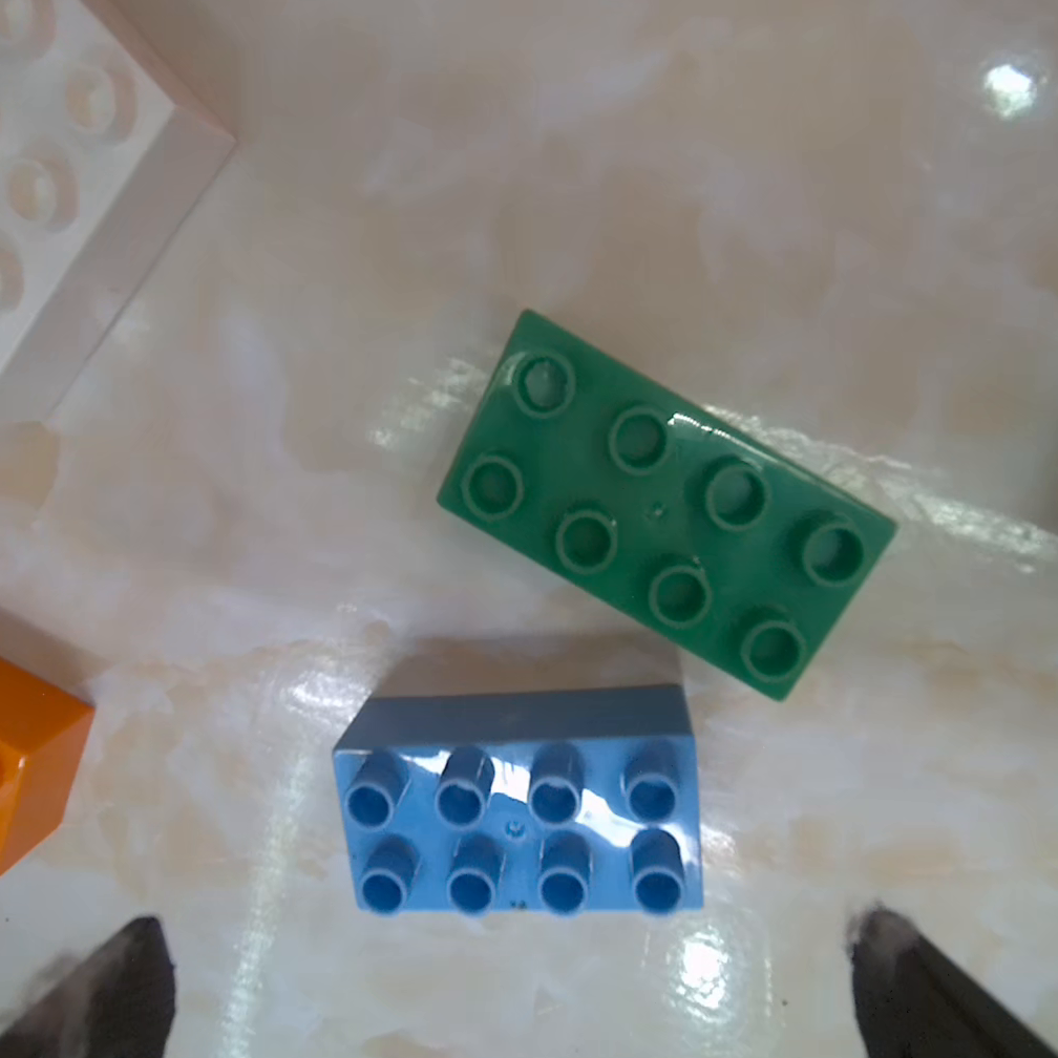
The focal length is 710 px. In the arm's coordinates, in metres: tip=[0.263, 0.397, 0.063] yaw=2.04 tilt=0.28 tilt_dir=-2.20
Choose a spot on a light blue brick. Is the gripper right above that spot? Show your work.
Light blue brick: pixel (516, 809)
Where the gripper would land: (529, 835)
Error right in the picture ≈ -0.002 m
Error up in the picture ≈ 0.004 m
Picture right, in the arm's axes = (cos(yaw), sin(yaw)) = (cos(2.04), sin(2.04)) = (-0.452, 0.892)
Picture up, in the arm's axes = (-sin(yaw), cos(yaw)) = (-0.892, -0.452)
Move = error right × picture right + error up × picture up = -0.002 × (-0.452, 0.892) + 0.004 × (-0.892, -0.452) = (-0.003, -0.004) m
Goal = tip + move = (0.263, 0.397) + (-0.003, -0.004) = (0.260, 0.393) m
Length of the move = √((-0.003)² + (-0.004)²) = 0.005 m
Lined up (within 0.02 m)? 0.005 < 0.02, so yes
